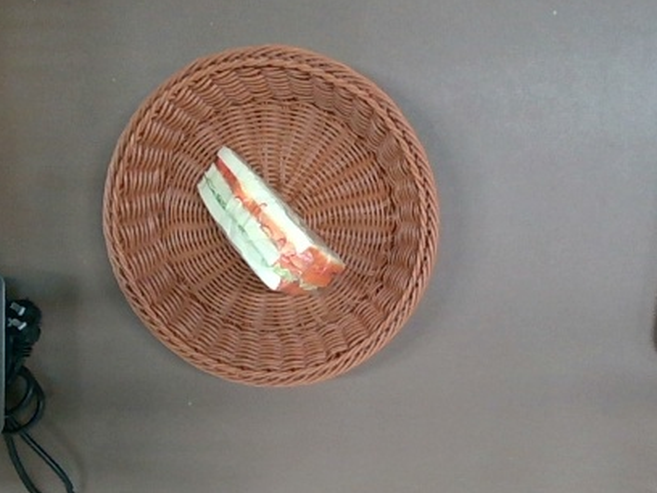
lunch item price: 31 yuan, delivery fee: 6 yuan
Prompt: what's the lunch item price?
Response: 31 yuan

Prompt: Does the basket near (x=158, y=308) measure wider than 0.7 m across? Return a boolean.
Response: false

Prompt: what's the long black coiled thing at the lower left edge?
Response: a black power cable

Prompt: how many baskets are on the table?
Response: There is one basket.

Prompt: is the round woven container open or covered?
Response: It is open, with no lid on it.

